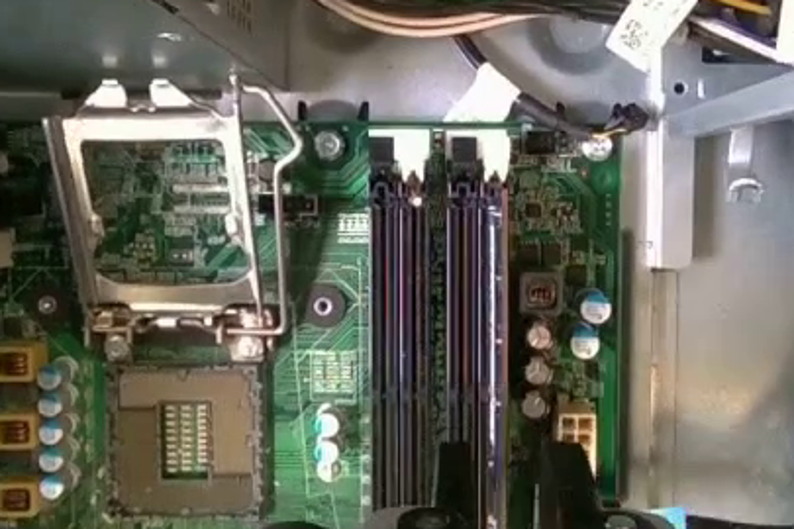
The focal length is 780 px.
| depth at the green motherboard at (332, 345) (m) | 0.210 |
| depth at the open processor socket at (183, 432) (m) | 0.210 |
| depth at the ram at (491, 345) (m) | 0.198 |
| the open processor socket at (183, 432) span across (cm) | 3.9 |
